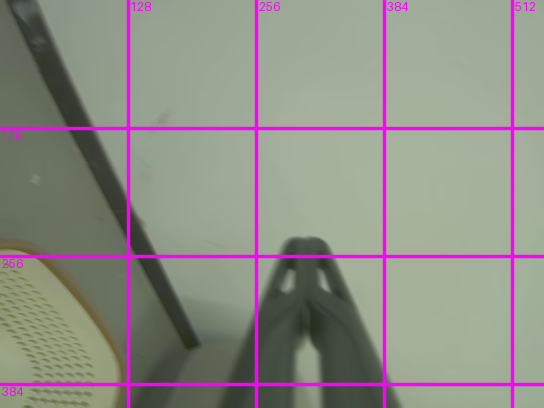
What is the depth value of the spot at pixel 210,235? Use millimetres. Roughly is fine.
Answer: 681 millimeters
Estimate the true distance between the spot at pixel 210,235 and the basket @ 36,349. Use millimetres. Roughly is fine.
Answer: 310 millimeters
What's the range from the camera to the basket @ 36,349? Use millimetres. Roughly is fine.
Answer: 481 millimeters
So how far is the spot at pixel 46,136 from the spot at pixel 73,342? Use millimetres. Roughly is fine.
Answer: 318 millimeters
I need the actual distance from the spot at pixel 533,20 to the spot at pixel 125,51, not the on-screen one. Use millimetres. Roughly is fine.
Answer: 556 millimeters
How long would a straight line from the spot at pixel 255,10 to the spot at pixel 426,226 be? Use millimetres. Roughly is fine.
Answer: 430 millimeters
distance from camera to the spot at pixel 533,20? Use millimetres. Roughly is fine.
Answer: 377 millimeters
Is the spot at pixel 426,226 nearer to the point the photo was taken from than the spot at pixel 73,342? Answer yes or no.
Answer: No
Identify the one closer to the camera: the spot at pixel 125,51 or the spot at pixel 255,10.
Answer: The spot at pixel 255,10
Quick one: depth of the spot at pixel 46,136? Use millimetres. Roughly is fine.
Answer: 567 millimeters
